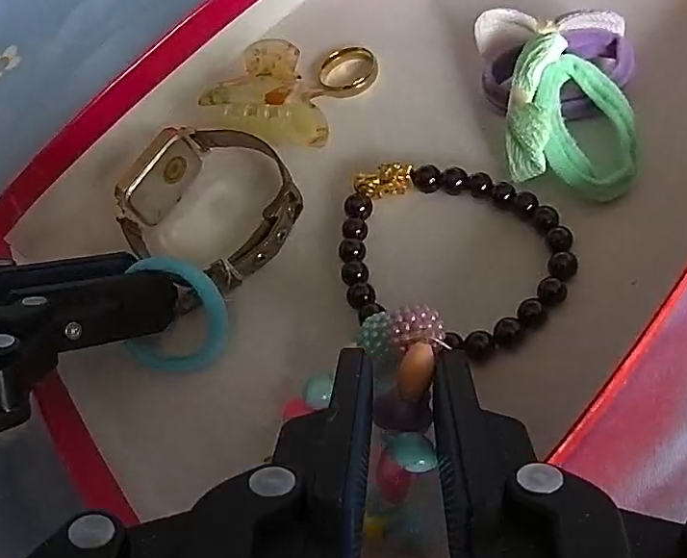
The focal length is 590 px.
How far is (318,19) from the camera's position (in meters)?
0.24

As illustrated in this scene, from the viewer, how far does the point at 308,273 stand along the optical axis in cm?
17.3

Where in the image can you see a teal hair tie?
(181, 315)

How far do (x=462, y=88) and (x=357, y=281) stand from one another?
0.08m

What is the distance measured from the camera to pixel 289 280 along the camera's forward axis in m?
0.17

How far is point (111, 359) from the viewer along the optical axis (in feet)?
0.60

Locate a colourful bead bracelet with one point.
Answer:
(397, 334)

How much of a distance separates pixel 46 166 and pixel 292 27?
12.1 cm

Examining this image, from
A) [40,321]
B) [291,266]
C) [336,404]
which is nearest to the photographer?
[336,404]

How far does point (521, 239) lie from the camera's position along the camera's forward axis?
155 millimetres

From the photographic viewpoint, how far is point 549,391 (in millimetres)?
131

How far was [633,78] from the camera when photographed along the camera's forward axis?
167mm

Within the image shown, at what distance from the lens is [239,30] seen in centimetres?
24.1

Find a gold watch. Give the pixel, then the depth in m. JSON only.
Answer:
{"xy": [210, 190], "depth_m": 0.205}

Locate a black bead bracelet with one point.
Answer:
(460, 257)

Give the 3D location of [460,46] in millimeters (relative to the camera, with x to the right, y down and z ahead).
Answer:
(42, -84, 201)

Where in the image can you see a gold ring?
(349, 71)

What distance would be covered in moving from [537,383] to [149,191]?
14.0 cm

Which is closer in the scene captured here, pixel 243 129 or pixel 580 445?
pixel 580 445

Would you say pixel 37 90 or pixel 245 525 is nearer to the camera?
pixel 245 525

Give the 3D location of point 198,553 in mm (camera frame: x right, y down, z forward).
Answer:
(-19, 36, 69)

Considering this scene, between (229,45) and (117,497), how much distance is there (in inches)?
7.40
